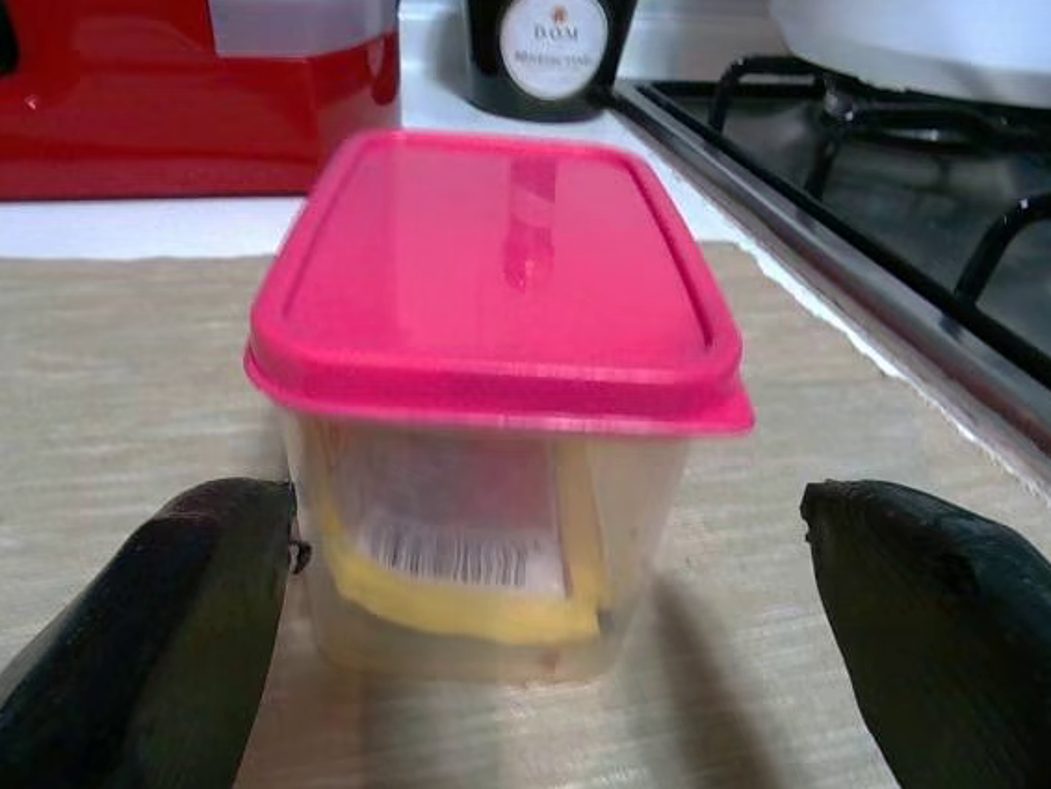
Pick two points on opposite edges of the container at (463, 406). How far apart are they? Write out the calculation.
True span: about 5.7 cm
Endpoints: (268, 399), (752, 417)
Span in the image = sqrt((752 - 268)^2 + (417 - 399)^2) = 484 px
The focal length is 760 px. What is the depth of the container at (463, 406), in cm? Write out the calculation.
Distance from the camera = focal length * true span / span in the image = 760 * 5.7 / 484 = 9.0 cm
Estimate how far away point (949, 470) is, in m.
0.17
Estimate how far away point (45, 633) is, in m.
0.06
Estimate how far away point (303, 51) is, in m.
0.27
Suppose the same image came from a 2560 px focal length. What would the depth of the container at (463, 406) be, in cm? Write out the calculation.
Distance from the camera = focal length * true span / span in the image = 2560 * 5.7 / 484 = 30.1 cm
